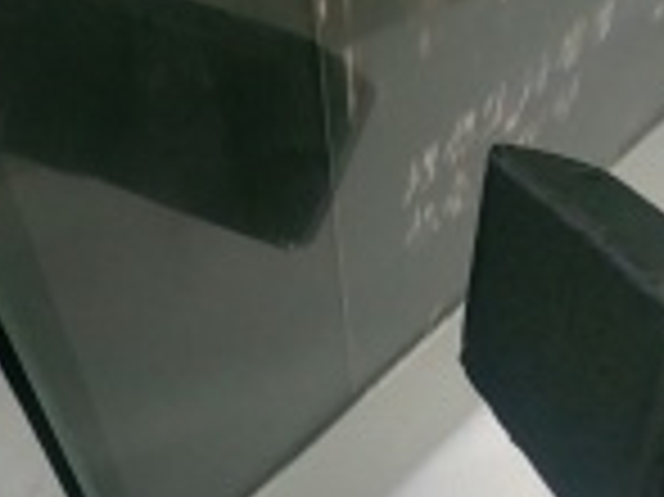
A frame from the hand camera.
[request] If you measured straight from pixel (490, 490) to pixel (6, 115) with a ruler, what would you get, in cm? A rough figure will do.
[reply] 11 cm
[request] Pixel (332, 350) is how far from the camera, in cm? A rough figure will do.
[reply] 11 cm
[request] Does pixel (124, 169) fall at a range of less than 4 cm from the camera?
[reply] no
